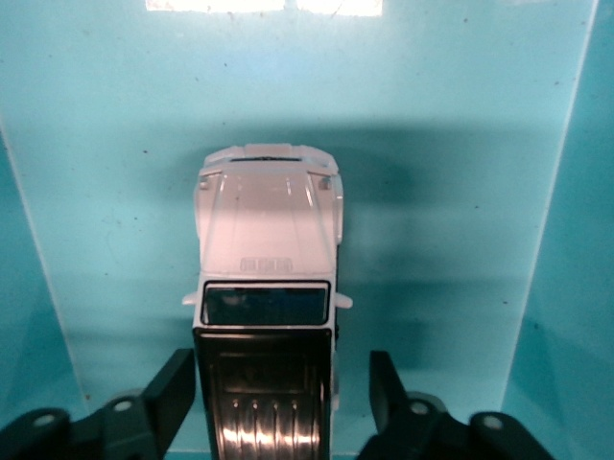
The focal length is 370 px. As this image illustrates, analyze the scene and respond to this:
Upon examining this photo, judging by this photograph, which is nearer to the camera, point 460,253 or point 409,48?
point 409,48

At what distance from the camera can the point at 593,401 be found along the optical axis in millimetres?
130

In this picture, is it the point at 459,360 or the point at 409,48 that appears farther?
the point at 459,360

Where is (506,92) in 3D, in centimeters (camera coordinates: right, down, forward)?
(7.2, -5.1, 13.5)

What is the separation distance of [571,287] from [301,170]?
0.366 feet

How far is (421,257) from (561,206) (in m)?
0.057

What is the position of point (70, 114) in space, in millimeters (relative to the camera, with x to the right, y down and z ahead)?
(-92, -45, 141)

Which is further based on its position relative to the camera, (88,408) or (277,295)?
(88,408)

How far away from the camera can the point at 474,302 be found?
0.168 meters

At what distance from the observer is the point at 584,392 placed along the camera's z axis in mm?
134

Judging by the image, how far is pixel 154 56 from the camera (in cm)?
13.3

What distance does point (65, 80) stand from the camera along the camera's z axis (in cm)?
13.7

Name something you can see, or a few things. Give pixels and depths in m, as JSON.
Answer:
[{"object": "white jeep toy", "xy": [266, 287], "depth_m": 0.120}]

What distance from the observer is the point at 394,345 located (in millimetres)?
178

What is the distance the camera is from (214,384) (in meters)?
0.119

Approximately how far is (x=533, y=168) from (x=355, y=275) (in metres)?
0.083

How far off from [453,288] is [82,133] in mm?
167

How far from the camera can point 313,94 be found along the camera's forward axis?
0.137 metres
